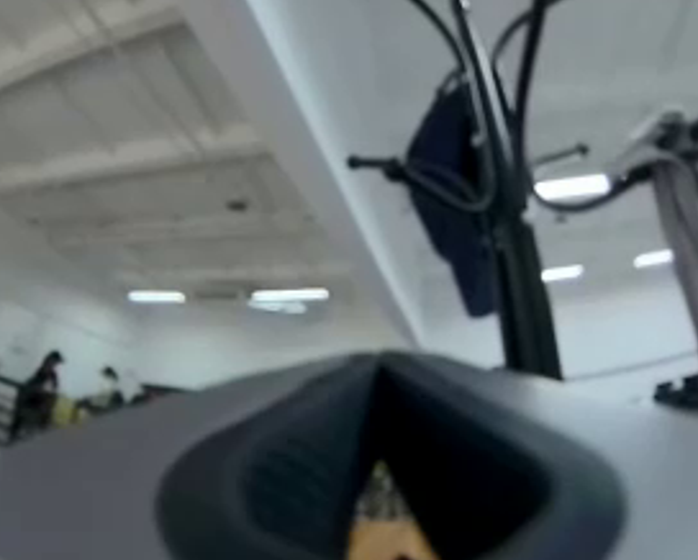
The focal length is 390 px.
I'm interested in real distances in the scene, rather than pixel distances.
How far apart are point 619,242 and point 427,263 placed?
9.894 ft

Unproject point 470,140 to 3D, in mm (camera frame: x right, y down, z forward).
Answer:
(143, -158, 413)

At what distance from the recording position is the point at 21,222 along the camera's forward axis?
5.00 metres

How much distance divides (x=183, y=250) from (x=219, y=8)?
16.965 feet

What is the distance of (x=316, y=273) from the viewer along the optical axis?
587.9 cm

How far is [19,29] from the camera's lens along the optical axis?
7.661 feet

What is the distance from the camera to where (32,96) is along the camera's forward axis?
120.08 inches

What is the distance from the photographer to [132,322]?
6790mm

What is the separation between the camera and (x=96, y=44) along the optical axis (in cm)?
244.8

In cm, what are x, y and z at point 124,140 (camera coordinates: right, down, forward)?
(-247.5, -138.5, 370.1)

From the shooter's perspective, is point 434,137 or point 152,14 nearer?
point 434,137

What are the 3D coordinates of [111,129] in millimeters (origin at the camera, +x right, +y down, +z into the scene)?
(-2559, -1446, 3548)

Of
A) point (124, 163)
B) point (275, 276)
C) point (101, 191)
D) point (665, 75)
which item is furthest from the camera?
point (275, 276)

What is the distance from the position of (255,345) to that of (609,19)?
6.34m

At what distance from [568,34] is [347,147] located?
2.15 metres

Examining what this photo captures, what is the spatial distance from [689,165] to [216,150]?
380.8cm

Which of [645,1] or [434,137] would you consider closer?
[434,137]

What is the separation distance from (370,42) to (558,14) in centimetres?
150.4

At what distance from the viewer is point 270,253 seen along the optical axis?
220.44 inches

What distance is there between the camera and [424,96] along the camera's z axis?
3118mm

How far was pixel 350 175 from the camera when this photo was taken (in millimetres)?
1950

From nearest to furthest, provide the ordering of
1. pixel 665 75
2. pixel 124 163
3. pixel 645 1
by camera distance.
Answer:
pixel 645 1, pixel 665 75, pixel 124 163

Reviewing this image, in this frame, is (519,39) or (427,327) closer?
(519,39)
